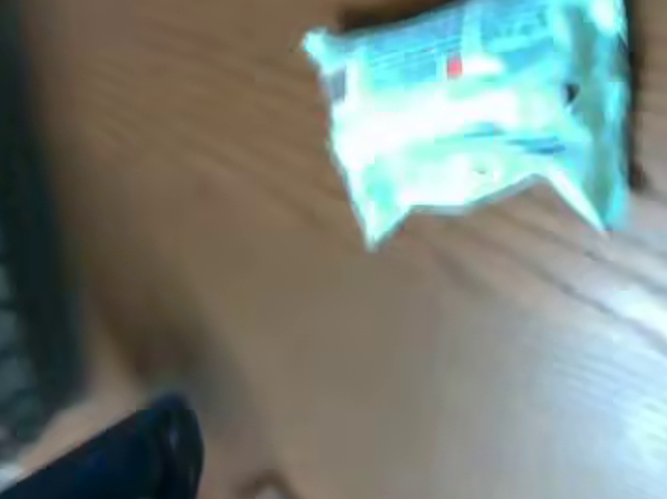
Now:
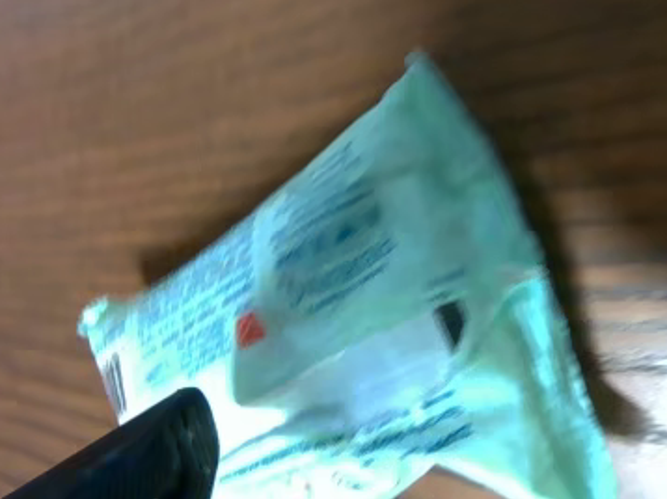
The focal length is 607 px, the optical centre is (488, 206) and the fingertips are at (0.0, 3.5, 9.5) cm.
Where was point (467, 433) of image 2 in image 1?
[559, 149]
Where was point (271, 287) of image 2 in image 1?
[475, 50]
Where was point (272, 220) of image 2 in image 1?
[481, 11]
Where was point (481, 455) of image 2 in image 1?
[562, 166]
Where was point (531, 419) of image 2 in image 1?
[592, 159]
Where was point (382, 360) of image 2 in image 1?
[527, 100]
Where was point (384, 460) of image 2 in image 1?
[507, 154]
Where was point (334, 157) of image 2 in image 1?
out of view
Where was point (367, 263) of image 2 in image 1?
[535, 50]
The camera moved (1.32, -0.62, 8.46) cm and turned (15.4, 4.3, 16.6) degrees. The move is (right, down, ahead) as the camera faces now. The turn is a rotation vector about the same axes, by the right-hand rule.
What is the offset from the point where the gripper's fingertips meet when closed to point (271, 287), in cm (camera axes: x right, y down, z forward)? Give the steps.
In image 1: (475, 50)
Lens distortion: small
Without the rotation = (475, 50) rotated by (-15.4, -4.3, -16.6) degrees = (411, 230)
Parallax in x = 411 - 271 = 140 px
Pixels from centre = 411 - 488 = -77 px
Depth = (focal length * move right - pixels from centre * move ahead) / parallax = (607 * 1.32 - (-77) * 8.46) / 140 = (801.24 - (-651.42)) / 140 = 1452.66 / 140 = 10.4 cm
Right of the camera = (x - centre x) * depth / focal length = (271 - 488) * 10.4 / 607 = -3.7 cm
Down from the camera = (y - centre y) * depth / focal length = (287 - 206) * 10.4 / 607 = 1.4 cm
Offset = (right, down, depth) - fingertips = (-3.7, 1.4, 10.4) - (0.0, 3.5, 9.5) = (-3.7, -2.1, 0.9) cm
If I closed now, would that point be between the fingertips? no
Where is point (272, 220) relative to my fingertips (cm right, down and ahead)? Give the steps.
In image 1: (481, 11)
Lens distortion: small
Without the rotation = (481, 11) rotated by (-15.4, -4.3, -16.6) degrees = (407, 194)
Parallax in x = 407 - 272 = 135 px
Pixels from centre = 407 - 488 = -81 px
Depth = (focal length * move right - pixels from centre * move ahead) / parallax = (607 * 1.32 - (-81) * 8.46) / 135 = (801.24 - (-685.26)) / 135 = 1486.5 / 135 = 11.0 cm
Right of the camera = (x - centre x) * depth / focal length = (272 - 488) * 11.0 / 607 = -3.9 cm
Down from the camera = (y - centre y) * depth / focal length = (220 - 206) * 11.0 / 607 = 0.3 cm
Offset = (right, down, depth) - fingertips = (-3.9, 0.3, 11.0) - (0.0, 3.5, 9.5) = (-3.9, -3.2, 1.5) cm
If I closed now, would that point be between the fingertips? no
